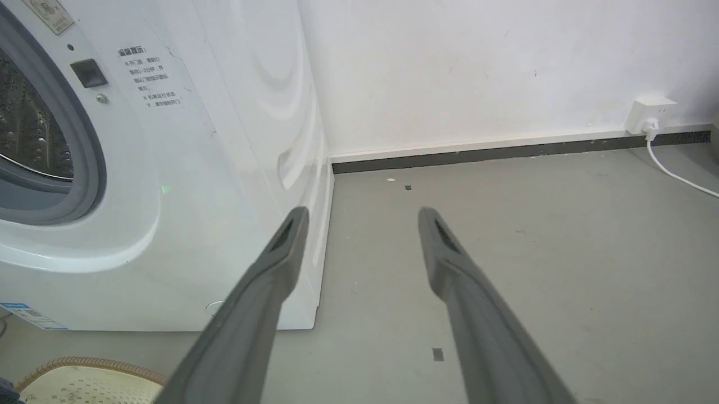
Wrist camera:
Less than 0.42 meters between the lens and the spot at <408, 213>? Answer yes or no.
No.
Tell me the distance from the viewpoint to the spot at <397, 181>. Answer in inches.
32.8 inches.
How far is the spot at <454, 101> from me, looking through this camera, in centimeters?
73.4 centimeters.
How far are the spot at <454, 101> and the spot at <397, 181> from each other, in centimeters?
27.0 centimeters.
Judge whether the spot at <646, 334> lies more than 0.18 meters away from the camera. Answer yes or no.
Yes.
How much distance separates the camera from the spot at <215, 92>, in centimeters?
24.7 centimeters.
